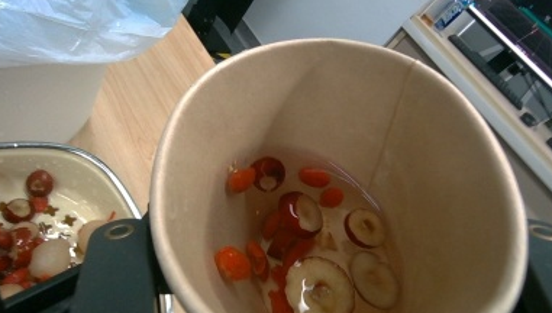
shallower of the point at 193,42 and the point at 428,7: The point at 193,42
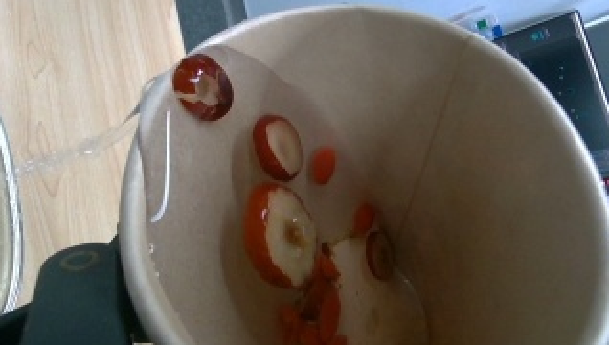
shallower of the point at 39,238 and the point at 127,39: The point at 39,238
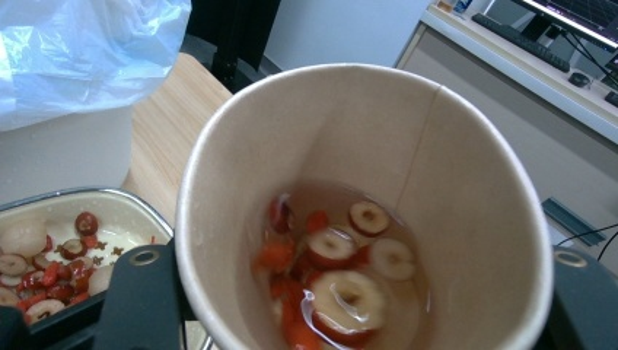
shallower of the bag at 79,44 and the point at 609,168: The bag at 79,44
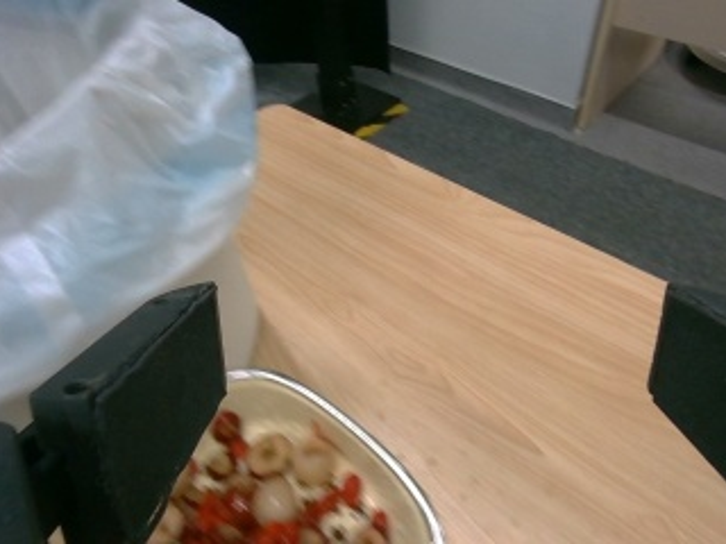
shallower of the bin bag at 51,193 and the bowl at 289,477: The bin bag
